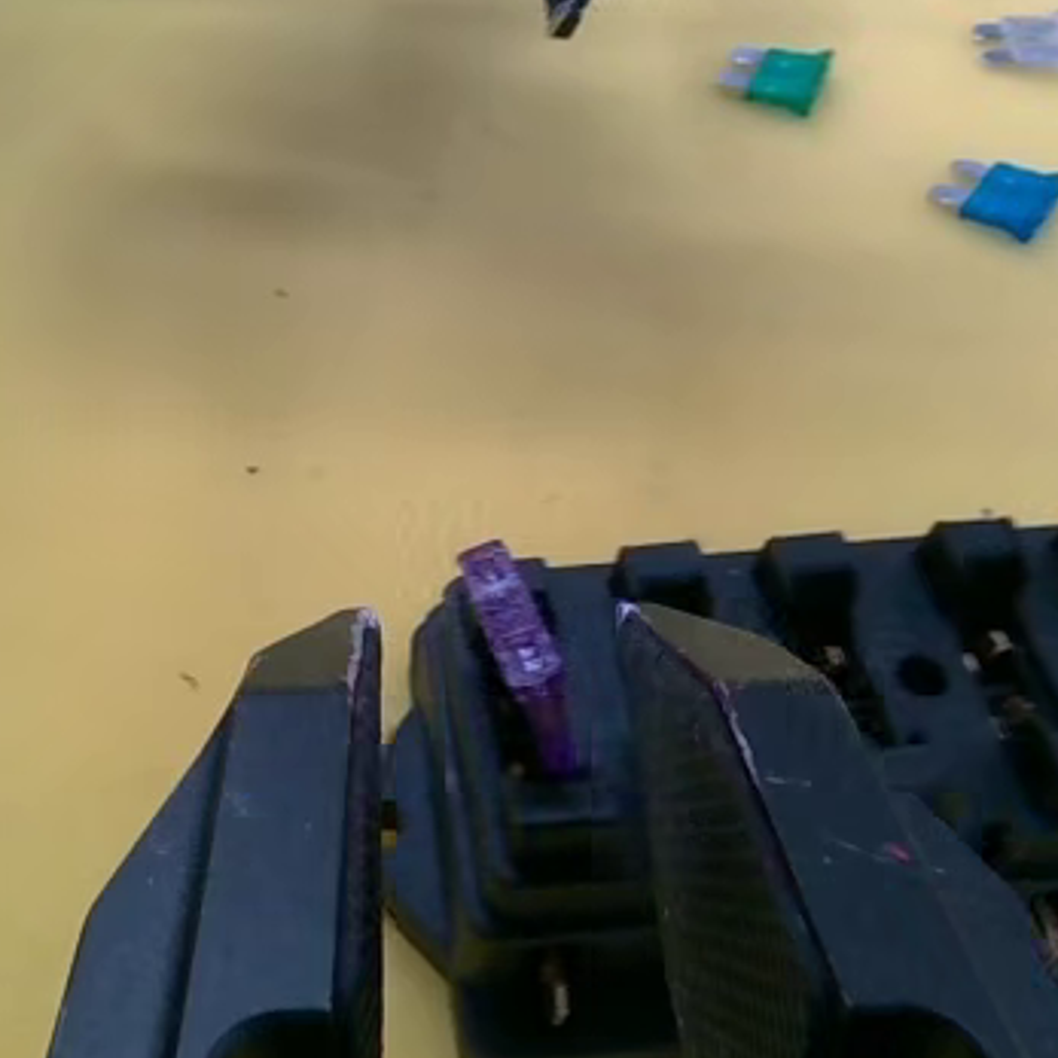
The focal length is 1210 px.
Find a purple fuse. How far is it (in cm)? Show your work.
Location: (529, 657)
Opposite edges: (477, 545), (575, 768)
Size in pixels = sqrt((575 - 477)^2 + (768 - 545)^2) = 244 px
True size ≈ 2.4 cm
Distance = focal length * true size / size in pixels = 1210 * 2.4 / 244 = 11.9 cm
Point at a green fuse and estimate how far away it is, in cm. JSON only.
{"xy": [779, 77], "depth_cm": 22.9}
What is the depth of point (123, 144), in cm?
21.7
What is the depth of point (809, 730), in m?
0.076
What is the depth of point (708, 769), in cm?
8.0
